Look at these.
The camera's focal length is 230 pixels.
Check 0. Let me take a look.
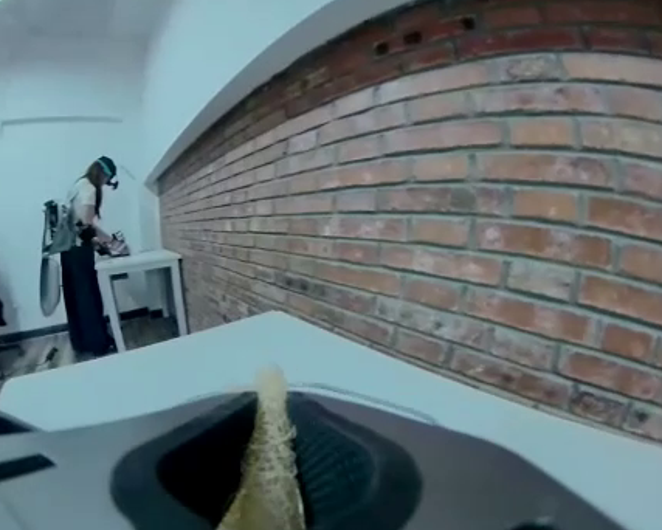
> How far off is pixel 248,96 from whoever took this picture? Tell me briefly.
738 mm from the camera.
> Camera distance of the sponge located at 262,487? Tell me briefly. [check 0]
Approximately 73 mm.
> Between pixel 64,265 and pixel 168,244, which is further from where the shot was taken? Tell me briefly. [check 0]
It would be pixel 168,244.
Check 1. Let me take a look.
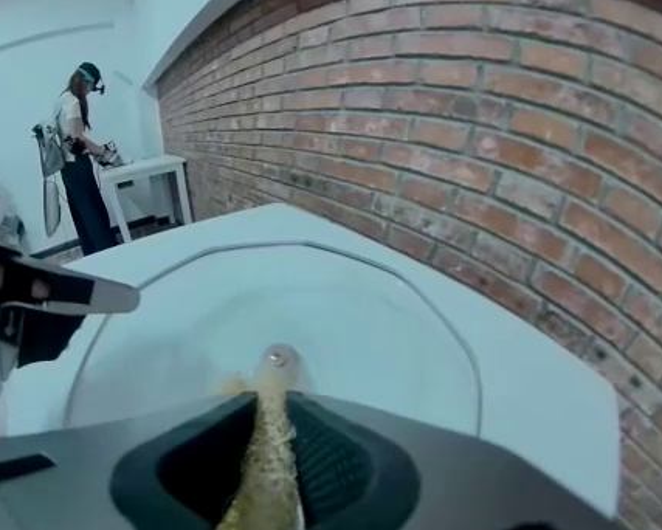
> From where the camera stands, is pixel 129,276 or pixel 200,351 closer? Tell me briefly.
Pixel 200,351 is nearer.
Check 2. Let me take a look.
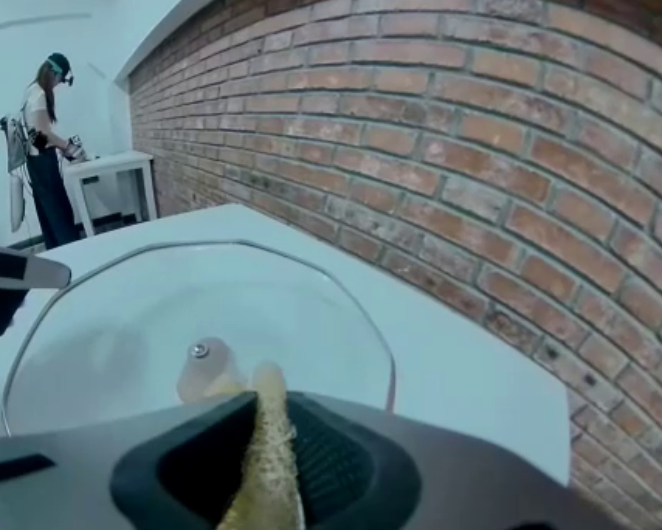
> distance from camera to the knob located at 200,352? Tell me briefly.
164 mm, roughly.
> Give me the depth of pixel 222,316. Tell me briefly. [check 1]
254 mm.
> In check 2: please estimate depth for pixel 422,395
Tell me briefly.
Maybe 225 mm.
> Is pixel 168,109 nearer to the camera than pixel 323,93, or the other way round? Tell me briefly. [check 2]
Pixel 323,93 is the nearer one.
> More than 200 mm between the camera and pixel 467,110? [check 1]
Yes
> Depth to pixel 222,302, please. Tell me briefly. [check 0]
The depth is 1052 mm.
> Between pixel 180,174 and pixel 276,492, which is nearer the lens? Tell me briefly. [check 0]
Pixel 276,492, I think.
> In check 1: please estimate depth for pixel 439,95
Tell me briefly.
393 mm.
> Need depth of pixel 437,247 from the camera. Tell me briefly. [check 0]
The depth is 442 mm.
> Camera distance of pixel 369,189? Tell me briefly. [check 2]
I'd say 505 mm.
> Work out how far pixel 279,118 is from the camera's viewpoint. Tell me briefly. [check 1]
678 mm, roughly.
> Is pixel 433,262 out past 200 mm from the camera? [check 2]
Yes
